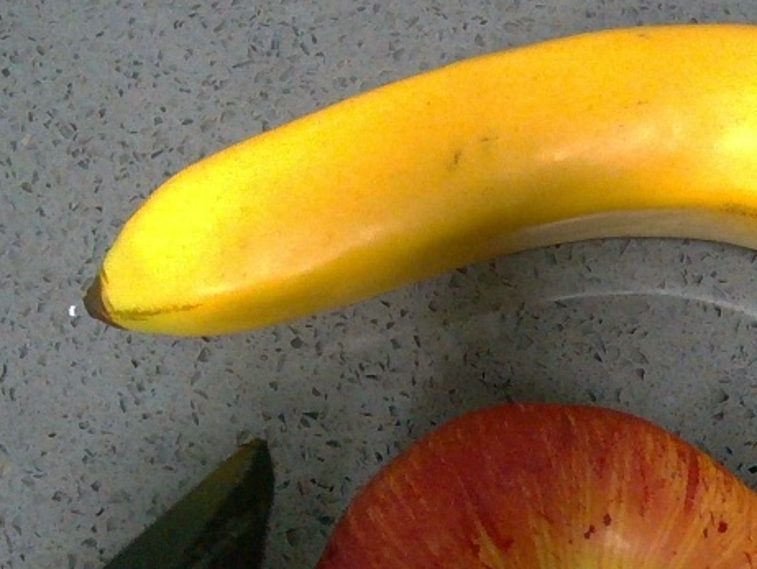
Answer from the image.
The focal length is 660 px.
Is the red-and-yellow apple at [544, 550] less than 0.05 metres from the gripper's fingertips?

Yes.

